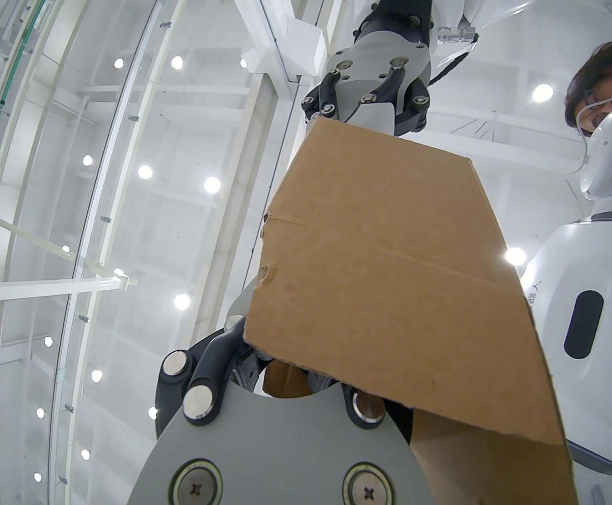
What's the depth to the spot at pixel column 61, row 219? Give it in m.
3.87 metres

